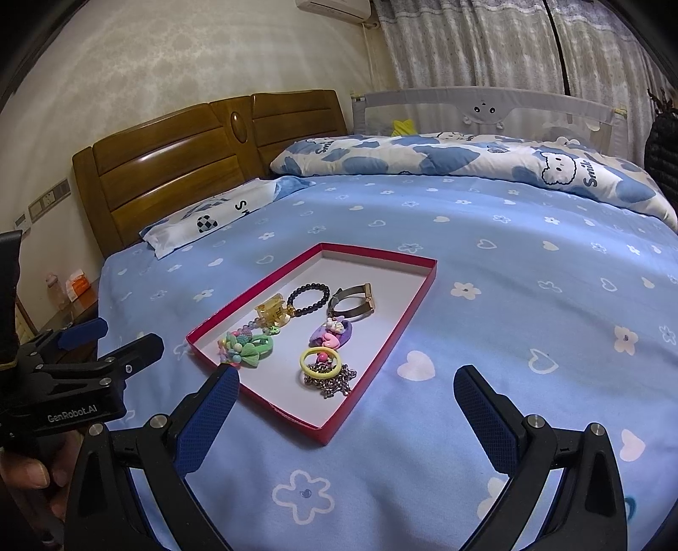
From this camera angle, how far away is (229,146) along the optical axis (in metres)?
1.113

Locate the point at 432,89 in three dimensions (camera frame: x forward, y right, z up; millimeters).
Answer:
(1212, 553, 1268)

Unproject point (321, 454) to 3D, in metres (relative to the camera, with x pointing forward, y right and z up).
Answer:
(0.173, -0.017, -0.127)

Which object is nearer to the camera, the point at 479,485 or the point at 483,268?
the point at 479,485

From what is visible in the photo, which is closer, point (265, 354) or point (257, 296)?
point (265, 354)

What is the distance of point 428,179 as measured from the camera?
852 mm

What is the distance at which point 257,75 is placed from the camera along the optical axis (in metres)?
1.128

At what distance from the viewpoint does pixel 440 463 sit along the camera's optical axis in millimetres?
152

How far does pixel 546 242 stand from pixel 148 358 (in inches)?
23.66

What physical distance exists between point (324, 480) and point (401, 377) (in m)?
0.120

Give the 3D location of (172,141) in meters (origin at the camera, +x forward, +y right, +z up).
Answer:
(0.881, -0.808, 0.705)

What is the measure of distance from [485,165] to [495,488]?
1.000 meters

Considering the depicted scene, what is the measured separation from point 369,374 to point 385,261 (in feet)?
0.729

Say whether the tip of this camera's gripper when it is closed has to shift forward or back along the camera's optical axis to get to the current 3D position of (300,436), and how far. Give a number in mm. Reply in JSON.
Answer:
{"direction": "forward", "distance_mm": 60}

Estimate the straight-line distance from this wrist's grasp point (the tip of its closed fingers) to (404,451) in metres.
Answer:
0.104

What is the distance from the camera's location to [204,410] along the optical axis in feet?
0.246

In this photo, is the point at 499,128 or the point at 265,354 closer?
the point at 265,354

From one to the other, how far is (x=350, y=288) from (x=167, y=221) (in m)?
0.980

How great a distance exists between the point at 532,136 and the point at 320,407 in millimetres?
1682

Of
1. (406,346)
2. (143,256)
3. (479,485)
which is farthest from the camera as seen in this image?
(143,256)

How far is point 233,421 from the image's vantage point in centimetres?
20.4

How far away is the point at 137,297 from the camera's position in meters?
0.463

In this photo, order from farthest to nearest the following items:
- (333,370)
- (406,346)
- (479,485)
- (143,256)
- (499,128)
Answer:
(499,128), (143,256), (406,346), (333,370), (479,485)

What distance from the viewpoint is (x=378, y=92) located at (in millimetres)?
1438

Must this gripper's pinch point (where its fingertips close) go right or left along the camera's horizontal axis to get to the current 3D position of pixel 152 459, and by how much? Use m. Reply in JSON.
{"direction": "left", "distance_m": 0.053}

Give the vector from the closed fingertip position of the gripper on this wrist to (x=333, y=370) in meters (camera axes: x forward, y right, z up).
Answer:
(0.098, -0.010, -0.035)

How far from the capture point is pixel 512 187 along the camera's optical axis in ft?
2.334
